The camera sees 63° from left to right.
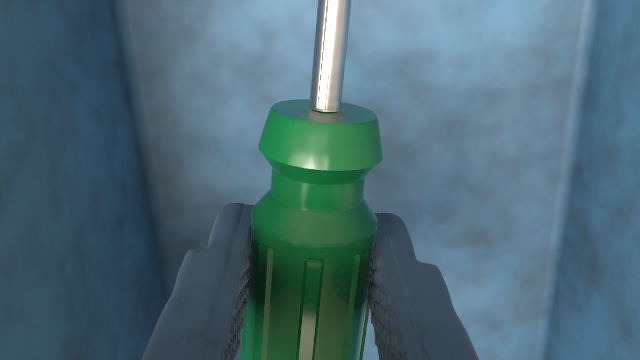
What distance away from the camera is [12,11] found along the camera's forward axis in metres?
0.147

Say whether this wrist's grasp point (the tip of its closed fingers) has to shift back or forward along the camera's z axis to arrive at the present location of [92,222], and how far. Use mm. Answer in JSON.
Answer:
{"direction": "forward", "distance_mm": 30}

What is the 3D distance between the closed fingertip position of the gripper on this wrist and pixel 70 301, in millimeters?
83

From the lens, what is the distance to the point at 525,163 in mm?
258

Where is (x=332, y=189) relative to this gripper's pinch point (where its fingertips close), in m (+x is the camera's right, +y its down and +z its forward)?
(0.006, -0.015, -0.033)

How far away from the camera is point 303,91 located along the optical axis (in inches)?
9.54

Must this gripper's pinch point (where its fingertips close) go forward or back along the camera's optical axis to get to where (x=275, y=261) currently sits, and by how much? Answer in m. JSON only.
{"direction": "back", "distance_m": 0.029}

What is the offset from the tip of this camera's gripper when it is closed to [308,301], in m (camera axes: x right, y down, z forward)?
(0.000, 0.013, -0.029)

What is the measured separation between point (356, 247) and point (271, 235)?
0.072 feet

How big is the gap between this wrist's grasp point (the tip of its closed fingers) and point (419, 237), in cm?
12.3

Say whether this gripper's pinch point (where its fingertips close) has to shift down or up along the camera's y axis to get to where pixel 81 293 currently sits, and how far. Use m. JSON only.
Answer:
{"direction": "down", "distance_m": 0.022}

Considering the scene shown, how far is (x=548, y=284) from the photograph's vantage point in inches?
11.18

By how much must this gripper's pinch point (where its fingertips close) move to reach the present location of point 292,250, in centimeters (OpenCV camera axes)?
(-0.4, 0.0, -3.2)

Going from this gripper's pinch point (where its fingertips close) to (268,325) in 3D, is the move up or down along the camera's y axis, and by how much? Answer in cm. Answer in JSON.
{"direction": "down", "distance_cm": 2.2}

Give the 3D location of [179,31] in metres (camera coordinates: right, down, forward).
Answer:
(-0.062, -0.065, 0.231)

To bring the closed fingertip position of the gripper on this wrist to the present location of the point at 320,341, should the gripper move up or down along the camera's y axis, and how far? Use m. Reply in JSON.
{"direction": "down", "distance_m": 0.025}

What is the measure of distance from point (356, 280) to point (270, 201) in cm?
3.0

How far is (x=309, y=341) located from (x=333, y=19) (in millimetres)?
82

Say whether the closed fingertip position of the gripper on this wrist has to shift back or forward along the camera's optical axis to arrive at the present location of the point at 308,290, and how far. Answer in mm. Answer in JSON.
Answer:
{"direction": "back", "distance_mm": 30}

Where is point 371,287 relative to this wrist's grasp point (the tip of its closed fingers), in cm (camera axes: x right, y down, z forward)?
(1.7, 1.2, -1.9)
